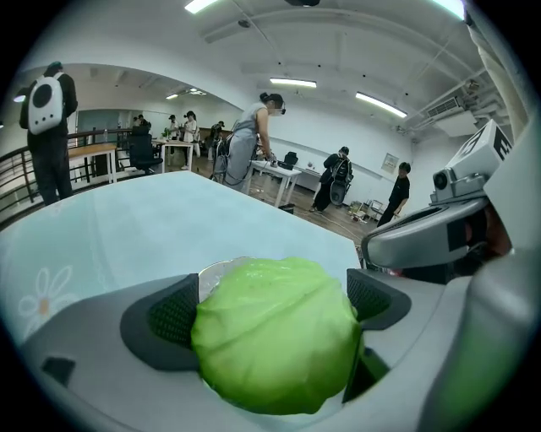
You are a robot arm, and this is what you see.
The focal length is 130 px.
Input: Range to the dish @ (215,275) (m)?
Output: The camera is 0.148 meters from the dish @ (215,275).
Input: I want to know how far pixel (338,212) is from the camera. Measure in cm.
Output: I'd say 324.1 centimeters.
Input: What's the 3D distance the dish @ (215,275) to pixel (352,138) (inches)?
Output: Close to 184.6 inches.
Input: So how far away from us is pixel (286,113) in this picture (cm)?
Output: The camera is 368.5 centimeters from pixel (286,113).
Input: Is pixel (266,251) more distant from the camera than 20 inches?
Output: No.
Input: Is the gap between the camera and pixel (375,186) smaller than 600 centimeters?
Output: Yes.
